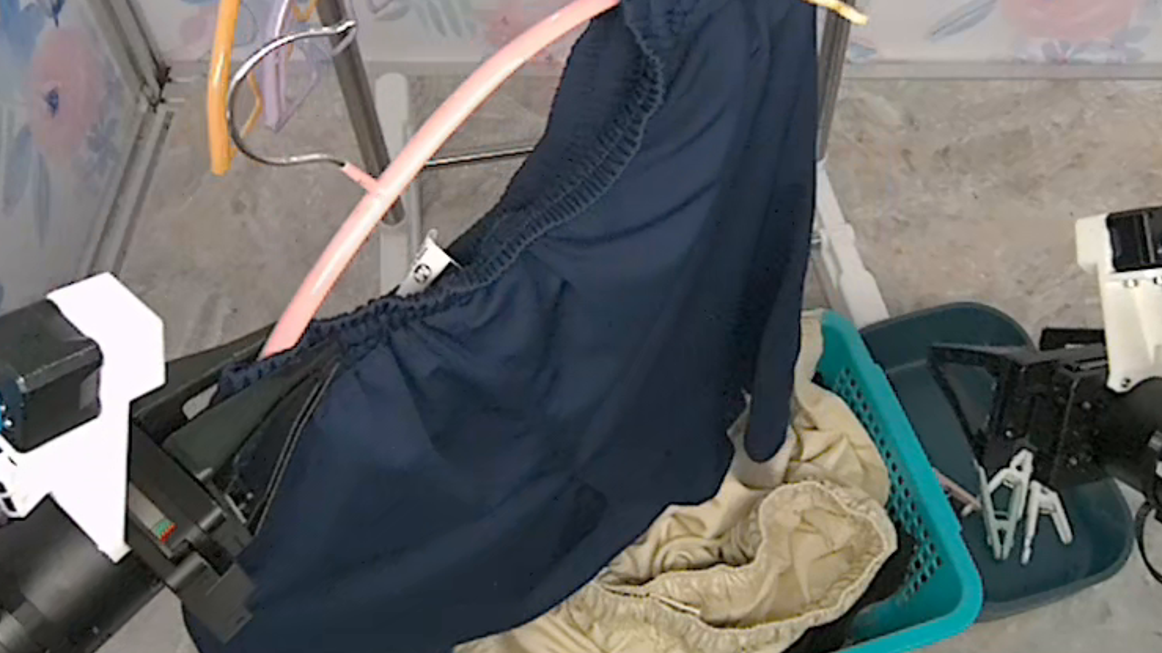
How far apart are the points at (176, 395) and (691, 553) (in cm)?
45.3
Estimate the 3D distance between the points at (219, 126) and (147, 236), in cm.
50.0
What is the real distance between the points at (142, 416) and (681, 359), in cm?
49.0
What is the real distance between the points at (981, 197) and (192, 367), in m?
0.87
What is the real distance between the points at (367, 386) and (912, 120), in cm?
82.8
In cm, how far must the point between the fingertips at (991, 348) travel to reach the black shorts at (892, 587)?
21.9
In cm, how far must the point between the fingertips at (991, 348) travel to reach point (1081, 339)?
5.3
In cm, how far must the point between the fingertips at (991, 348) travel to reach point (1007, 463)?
9.4
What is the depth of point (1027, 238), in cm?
110.5
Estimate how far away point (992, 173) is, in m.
1.16
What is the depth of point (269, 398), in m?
0.43
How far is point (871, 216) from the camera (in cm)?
112.3
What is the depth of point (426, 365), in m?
0.51
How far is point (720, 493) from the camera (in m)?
0.79
